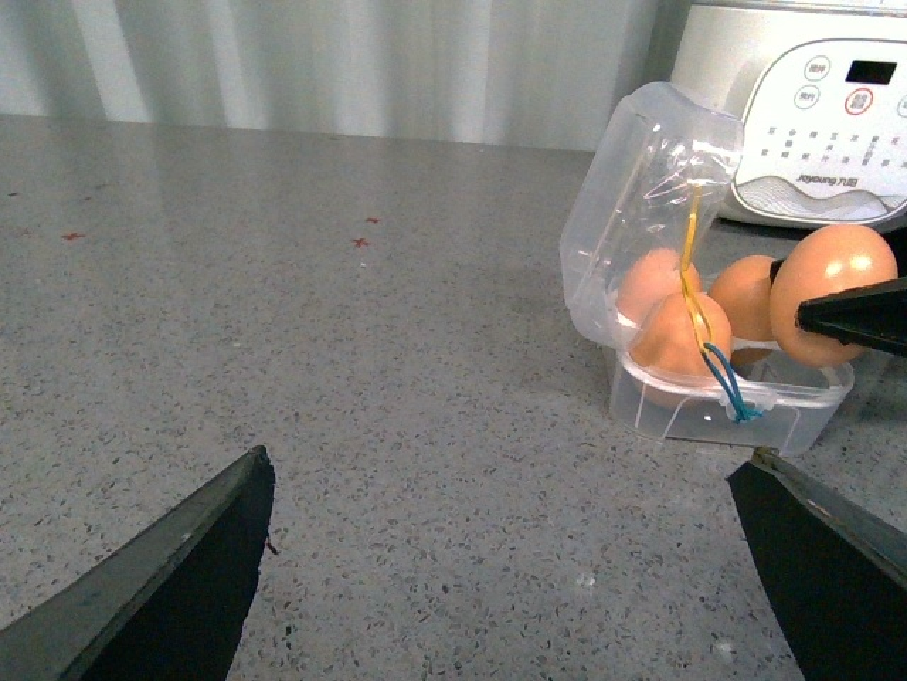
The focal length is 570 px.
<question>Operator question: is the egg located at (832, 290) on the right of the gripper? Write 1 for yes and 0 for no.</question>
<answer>1</answer>
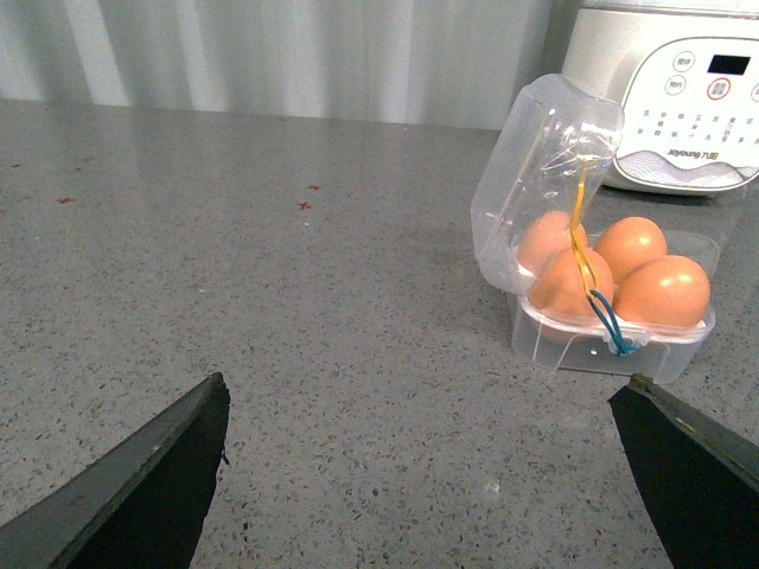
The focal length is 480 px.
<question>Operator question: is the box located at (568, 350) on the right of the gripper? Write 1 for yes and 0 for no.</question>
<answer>1</answer>
